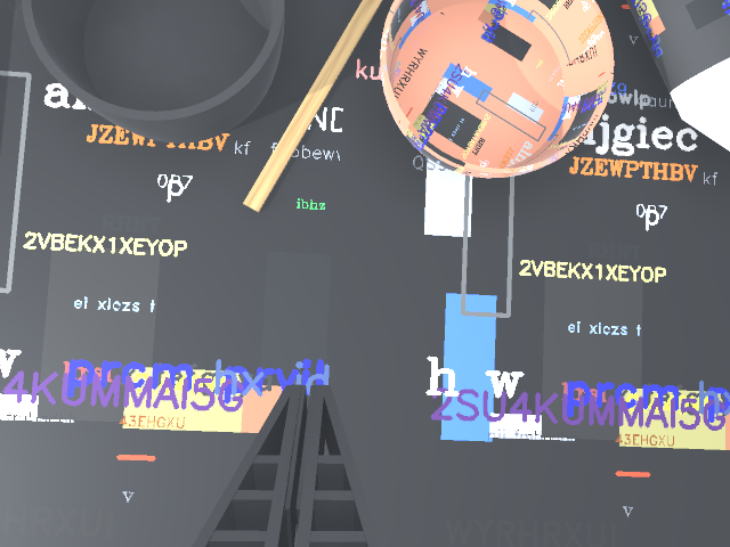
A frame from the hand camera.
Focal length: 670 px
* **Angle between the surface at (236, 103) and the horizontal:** 87°
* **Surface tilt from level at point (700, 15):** 36°
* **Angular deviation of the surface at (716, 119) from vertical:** 18°
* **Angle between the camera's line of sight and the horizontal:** 83°
